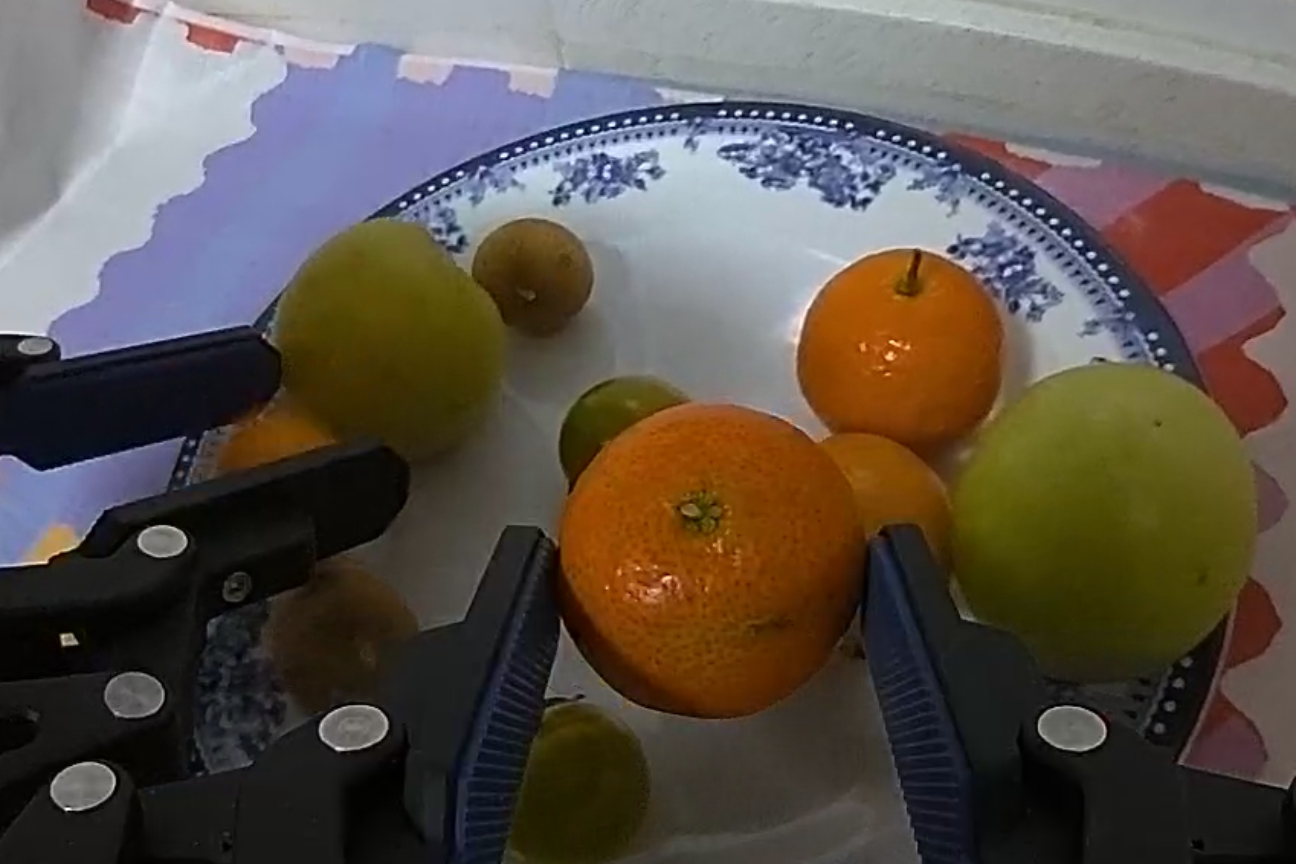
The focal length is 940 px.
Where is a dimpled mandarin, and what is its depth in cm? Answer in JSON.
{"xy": [713, 557], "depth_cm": 10.6}
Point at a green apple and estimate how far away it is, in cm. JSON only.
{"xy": [1107, 518], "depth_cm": 11.9}
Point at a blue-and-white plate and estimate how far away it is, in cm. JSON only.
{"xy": [1061, 254], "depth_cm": 20.2}
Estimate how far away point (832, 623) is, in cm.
11.1
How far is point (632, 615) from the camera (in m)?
0.107
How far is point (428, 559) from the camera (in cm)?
17.7
